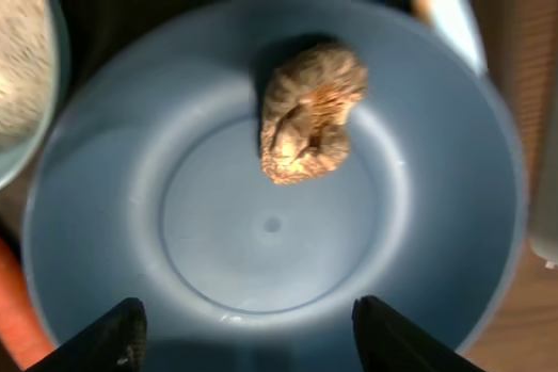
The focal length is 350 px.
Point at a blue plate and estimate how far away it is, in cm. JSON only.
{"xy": [121, 265], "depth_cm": 16.5}
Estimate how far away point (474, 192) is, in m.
0.15
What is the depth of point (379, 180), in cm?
18.2
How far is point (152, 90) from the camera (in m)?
0.13
